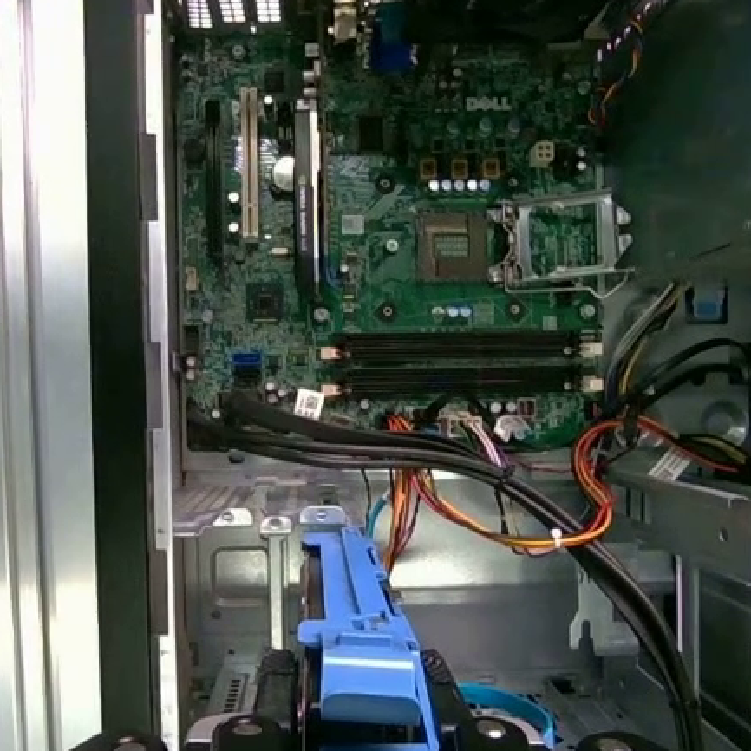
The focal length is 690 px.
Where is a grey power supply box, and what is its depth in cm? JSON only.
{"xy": [739, 124], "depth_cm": 27.9}
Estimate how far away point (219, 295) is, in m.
0.398
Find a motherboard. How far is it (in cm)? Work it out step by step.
Position in the image: (401, 241)
Edges: (180, 193), (623, 242)
Size in pixels = sqrt((623 - 180)^2 + (242 - 193)^2) = 446 px
Real size: about 25.1 cm
Distance from the camera = focal length * real size / size in pixels = 690 * 25.1 / 446 = 38.8 cm
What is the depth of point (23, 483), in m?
0.419
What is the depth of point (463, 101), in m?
0.399
